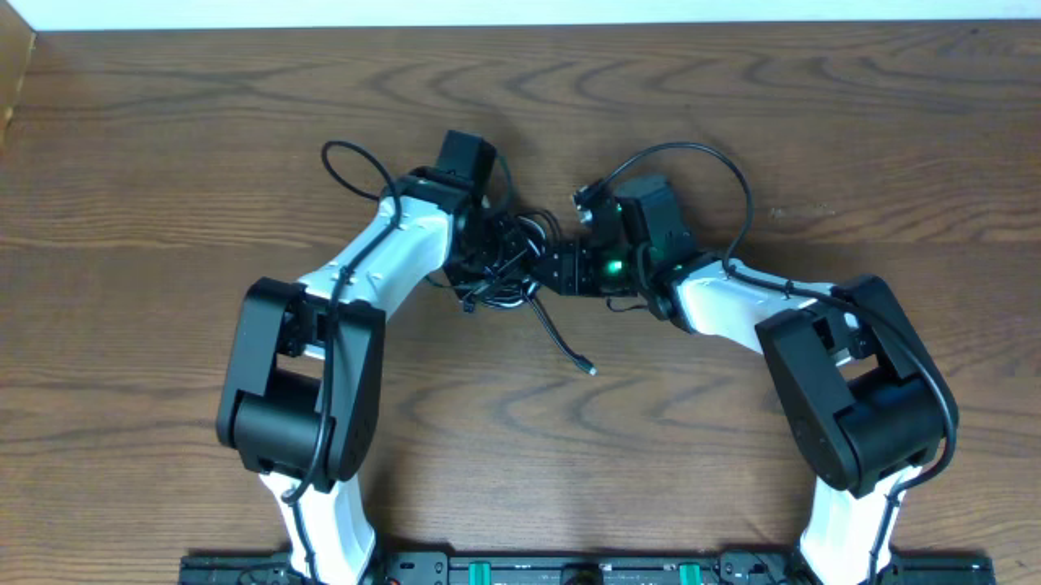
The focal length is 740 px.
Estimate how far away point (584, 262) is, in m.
0.83
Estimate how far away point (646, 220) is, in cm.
74.0
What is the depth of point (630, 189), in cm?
77.1
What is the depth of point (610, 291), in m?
0.84
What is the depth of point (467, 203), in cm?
68.7
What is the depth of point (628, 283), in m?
0.81
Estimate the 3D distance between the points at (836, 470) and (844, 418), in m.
0.04
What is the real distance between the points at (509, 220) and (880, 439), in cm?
46.4
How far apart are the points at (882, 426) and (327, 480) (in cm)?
37.3
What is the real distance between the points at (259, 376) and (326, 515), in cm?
14.1
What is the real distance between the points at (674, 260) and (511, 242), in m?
0.18
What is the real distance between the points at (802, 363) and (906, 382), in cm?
7.3
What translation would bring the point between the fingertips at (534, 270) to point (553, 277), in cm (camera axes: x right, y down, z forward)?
2.4, 0.8, -0.2
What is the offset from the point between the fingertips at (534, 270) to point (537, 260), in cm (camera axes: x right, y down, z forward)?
0.3, -1.1, -2.8
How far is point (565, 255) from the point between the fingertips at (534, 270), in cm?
8.3
